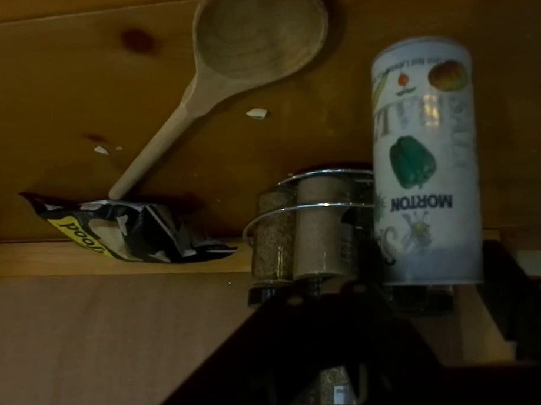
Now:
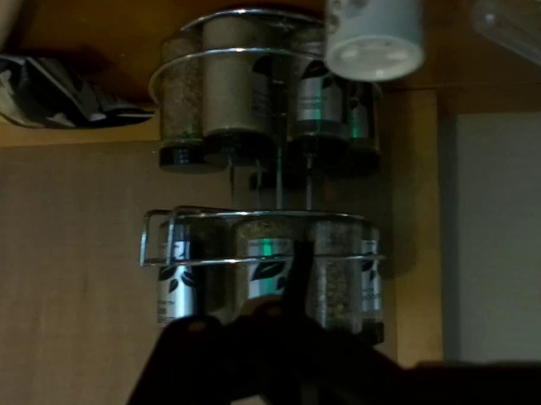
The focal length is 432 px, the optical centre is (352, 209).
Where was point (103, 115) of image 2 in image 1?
[194, 251]
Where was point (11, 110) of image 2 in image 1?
[119, 247]
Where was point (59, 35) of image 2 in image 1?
[171, 185]
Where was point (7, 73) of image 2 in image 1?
[125, 217]
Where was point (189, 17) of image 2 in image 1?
[281, 171]
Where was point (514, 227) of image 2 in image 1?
out of view
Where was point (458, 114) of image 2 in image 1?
[519, 249]
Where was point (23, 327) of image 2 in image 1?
out of view
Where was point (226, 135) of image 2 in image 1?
[314, 279]
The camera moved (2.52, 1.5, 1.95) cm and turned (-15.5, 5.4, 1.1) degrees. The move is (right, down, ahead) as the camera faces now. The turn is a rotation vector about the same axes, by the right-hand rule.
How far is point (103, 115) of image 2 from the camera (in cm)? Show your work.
Match in image 1: (194, 251)
Lens distortion: small
With the camera's turn undone = (194, 251) rotated by (15.5, -5.4, -1.1) degrees = (144, 136)
Parallax in x = 144 − 103 = 41 px
Pixels from centre = 144 − 352 = -208 px
Depth = (focal length × move right − pixels from centre × move ahead) / parallax = (432 × 2.52 − (-208) × 1.95) / 41 = (1088.64 − (-405.6)) / 41 = 1494.24 / 41 = 36.4 cm
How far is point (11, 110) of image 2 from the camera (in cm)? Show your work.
Match in image 1: (119, 247)
Lens distortion: small
With the camera's turn undone = (119, 247) rotated by (15.5, -5.4, -1.1) degrees = (60, 133)
Parallax in x = 60 − 11 = 49 px
Pixels from centre = 60 − 352 = -292 px
Depth = (focal length × move right − pixels from centre × move ahead) / parallax = (432 × 2.52 − (-292) × 1.95) / 49 = (1088.64 − (-569.4)) / 49 = 1658.04 / 49 = 33.8 cm
